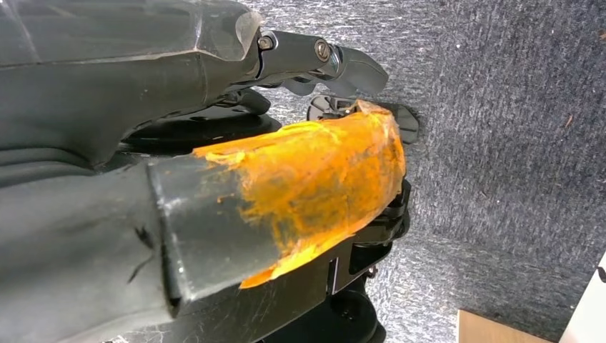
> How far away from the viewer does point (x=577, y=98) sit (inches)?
18.2
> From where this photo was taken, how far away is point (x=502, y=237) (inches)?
22.5
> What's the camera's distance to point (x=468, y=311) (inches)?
25.5
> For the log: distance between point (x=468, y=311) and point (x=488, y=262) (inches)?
5.1
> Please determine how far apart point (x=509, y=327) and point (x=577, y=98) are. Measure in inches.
17.7
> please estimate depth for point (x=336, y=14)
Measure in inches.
22.7
